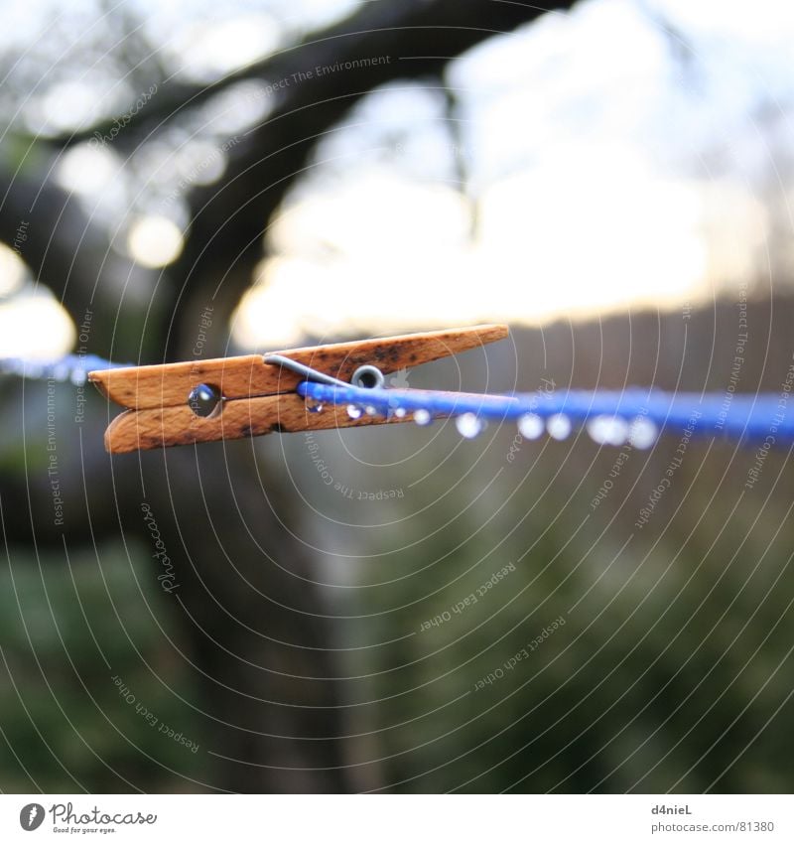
Query: Whats the length of the clothespin
I need it in inches.
Result: 2.8 inches
Query: how wide would u say the clothespin is
I need it in inches.
Result: 0.5 inches
